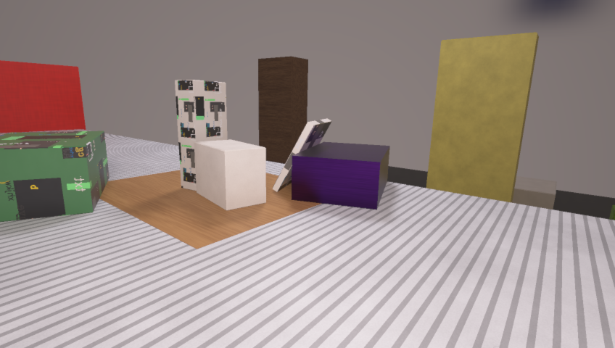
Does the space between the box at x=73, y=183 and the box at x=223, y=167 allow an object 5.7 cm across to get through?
Yes.
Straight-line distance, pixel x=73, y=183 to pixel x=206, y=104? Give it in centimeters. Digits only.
15.1
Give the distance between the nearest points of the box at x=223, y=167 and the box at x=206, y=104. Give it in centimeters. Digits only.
0.5
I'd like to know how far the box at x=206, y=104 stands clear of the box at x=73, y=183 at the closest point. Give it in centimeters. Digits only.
8.1
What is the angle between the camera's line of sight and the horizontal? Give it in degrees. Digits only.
12
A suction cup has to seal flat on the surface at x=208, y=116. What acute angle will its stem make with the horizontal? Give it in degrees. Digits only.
0
